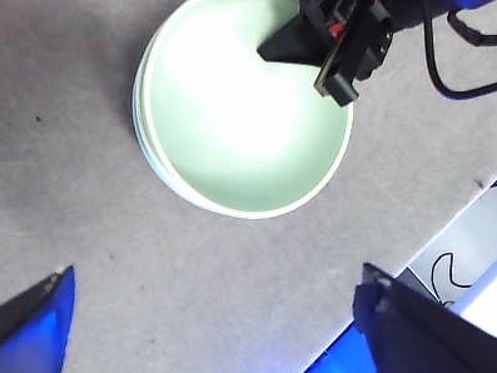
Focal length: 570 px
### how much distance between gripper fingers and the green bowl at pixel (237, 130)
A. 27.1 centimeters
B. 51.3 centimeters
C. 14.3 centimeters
A. 27.1 centimeters

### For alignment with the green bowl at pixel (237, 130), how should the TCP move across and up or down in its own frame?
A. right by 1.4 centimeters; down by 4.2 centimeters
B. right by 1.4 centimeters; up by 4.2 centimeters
A. right by 1.4 centimeters; down by 4.2 centimeters

